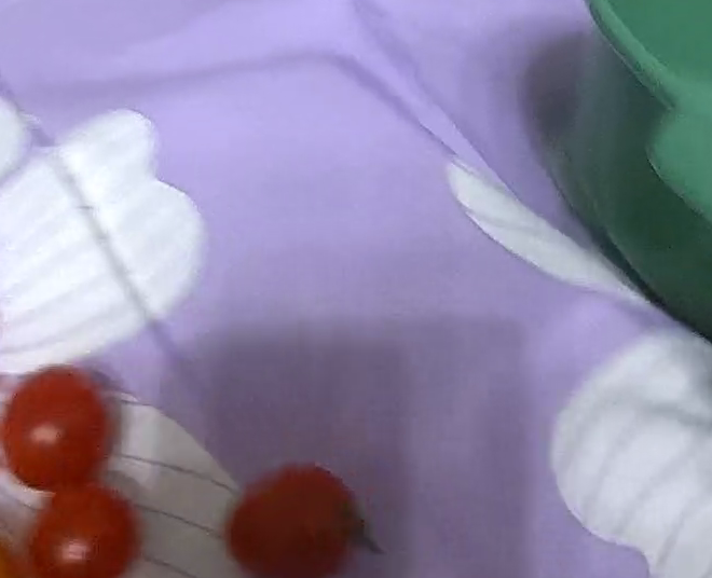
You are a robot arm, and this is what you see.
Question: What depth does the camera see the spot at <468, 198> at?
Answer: Depth: 0.184 m.

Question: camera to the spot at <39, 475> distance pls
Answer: About 0.146 m from the camera.

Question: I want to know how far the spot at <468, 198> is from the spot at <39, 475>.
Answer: About 0.133 m.

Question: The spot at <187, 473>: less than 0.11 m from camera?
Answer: no

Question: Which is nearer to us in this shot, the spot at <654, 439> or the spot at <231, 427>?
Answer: The spot at <654, 439> is in front.

